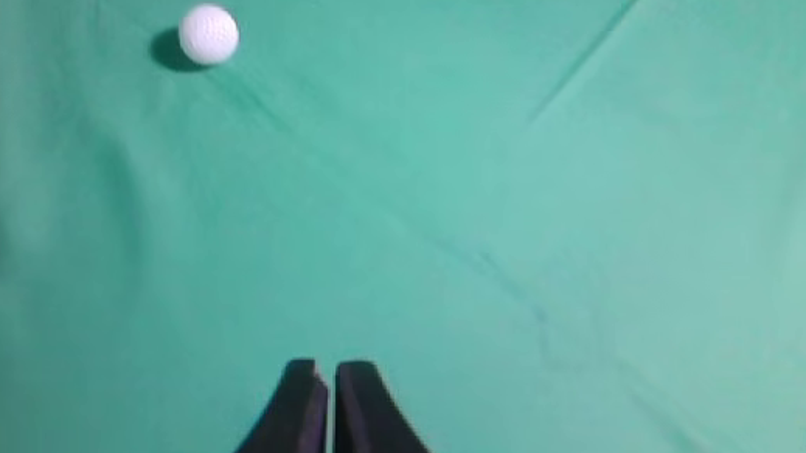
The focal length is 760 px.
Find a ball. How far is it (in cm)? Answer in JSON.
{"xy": [208, 30], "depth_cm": 49.0}
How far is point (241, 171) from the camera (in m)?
0.485
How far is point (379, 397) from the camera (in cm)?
10.2
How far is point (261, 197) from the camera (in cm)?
47.5
